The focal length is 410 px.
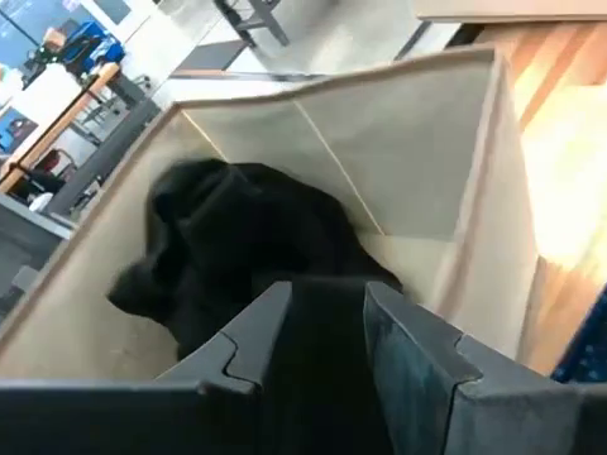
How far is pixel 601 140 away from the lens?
1.227ft

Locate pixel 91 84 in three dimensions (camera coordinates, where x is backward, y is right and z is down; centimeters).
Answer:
(-269.2, -141.4, -95.7)

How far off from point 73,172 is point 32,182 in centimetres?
25.9

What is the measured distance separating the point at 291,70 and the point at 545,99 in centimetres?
288.3

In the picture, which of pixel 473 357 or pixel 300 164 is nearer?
pixel 473 357

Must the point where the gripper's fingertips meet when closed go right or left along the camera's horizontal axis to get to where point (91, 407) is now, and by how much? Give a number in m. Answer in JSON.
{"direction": "left", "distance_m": 0.026}

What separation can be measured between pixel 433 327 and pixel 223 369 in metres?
0.04

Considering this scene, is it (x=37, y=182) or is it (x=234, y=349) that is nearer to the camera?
(x=234, y=349)

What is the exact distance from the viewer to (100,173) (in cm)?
259.1

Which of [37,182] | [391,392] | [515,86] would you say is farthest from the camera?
[37,182]

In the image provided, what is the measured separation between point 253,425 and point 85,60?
11.263 feet

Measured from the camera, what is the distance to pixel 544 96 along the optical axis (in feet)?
1.44

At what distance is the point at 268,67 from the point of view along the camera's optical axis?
3.39 m

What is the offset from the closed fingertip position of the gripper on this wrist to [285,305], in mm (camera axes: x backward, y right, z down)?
(21, -12, -3)

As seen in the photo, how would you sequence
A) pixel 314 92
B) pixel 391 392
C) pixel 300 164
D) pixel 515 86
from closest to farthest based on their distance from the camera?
1. pixel 391 392
2. pixel 314 92
3. pixel 300 164
4. pixel 515 86

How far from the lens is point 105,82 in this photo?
272.0cm

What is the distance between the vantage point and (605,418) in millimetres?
36

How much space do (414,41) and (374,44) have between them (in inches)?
11.96

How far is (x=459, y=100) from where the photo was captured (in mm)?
239

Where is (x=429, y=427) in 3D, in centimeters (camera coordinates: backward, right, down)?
(-6.8, 2.1, 3.4)

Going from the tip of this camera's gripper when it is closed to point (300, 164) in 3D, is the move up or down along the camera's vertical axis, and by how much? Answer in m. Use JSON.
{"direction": "up", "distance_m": 0.073}

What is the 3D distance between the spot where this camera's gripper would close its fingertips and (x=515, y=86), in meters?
0.47

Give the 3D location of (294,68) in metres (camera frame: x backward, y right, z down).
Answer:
(-3.083, -0.074, -1.192)

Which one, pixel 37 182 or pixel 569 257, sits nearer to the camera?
pixel 569 257

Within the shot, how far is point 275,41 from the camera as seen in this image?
3.62 meters

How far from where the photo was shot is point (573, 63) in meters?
0.44

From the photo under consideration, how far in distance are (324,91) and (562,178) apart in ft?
0.81
